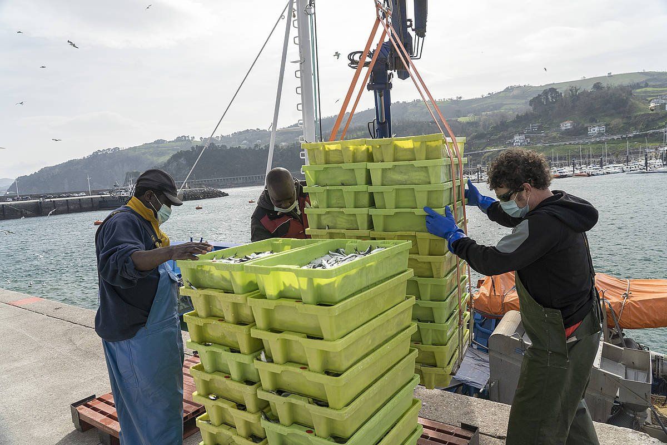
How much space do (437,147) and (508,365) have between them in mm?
4184

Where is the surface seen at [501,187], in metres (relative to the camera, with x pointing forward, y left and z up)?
(2.83, -1.17, 0.24)

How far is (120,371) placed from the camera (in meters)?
2.88

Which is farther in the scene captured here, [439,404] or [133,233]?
[439,404]

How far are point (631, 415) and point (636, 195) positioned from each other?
68596 millimetres

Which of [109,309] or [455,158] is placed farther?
[455,158]

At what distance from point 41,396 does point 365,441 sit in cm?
419

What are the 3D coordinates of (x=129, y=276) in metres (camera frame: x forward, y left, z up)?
(2.53, 1.27, -0.33)

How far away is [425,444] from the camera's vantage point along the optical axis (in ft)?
9.67

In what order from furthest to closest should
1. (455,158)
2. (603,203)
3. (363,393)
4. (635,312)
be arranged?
(603,203) > (635,312) > (455,158) > (363,393)

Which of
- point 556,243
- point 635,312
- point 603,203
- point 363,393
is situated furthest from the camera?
point 603,203

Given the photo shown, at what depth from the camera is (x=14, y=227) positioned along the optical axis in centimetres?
7212

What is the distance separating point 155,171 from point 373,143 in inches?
66.4

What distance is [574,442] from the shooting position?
9.52 ft

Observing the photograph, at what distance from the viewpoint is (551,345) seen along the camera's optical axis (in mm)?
2658

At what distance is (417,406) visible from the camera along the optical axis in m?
2.64

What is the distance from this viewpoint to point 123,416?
3.00 m

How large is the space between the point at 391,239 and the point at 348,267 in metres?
1.45

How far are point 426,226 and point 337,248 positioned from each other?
777 mm

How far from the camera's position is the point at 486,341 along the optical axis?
9.12m

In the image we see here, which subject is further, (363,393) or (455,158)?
(455,158)

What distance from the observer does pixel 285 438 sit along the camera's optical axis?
2.20 meters

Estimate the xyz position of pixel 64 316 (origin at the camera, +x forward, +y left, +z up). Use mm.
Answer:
(6988, 4627, -1612)
